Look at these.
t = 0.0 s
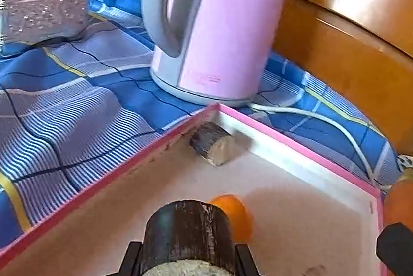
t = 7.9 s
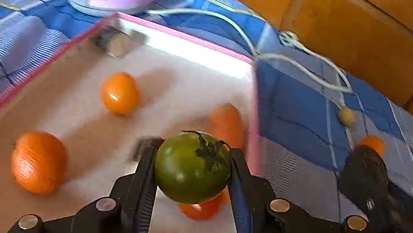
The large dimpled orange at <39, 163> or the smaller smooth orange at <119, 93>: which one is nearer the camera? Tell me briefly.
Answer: The large dimpled orange is the nearer one.
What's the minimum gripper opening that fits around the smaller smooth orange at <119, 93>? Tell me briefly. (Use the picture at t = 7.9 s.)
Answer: About 0.033m, judging by the image.
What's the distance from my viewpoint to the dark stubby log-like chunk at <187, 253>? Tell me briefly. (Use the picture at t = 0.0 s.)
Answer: Maybe 0.093m.
